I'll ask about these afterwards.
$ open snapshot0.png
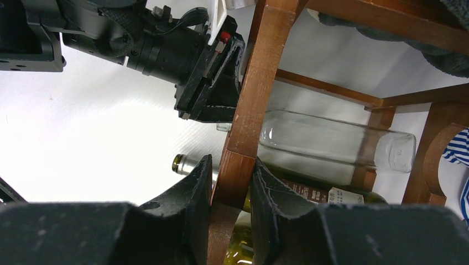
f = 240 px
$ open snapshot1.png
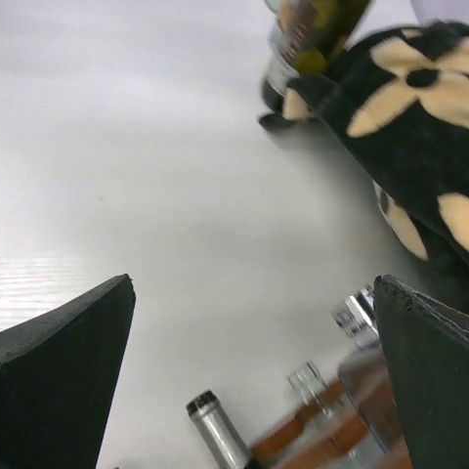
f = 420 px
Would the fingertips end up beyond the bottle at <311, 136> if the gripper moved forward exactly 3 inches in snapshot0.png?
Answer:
no
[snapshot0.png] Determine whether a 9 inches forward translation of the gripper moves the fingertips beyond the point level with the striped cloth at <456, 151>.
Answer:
yes
